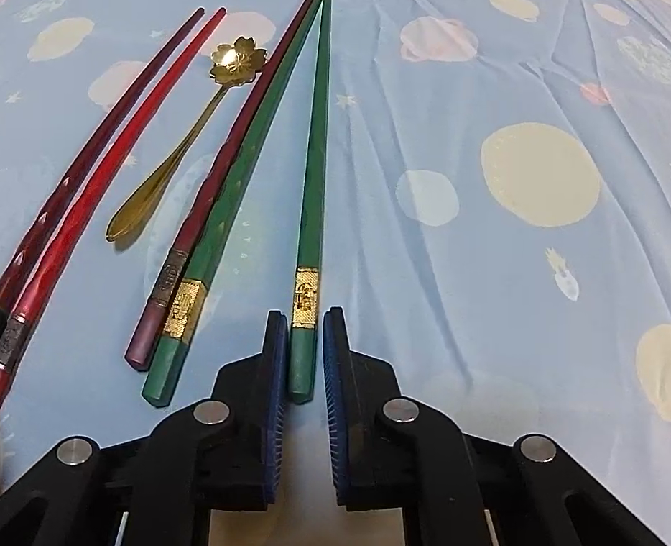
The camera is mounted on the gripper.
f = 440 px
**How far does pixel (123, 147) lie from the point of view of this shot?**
~0.164 m

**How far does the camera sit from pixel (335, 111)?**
~0.175 m

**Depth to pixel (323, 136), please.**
~0.165 m

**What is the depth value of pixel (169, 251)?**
~0.138 m

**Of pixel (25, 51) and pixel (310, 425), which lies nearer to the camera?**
Pixel (310, 425)

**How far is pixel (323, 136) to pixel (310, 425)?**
~0.106 m

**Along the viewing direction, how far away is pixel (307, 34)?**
~0.205 m

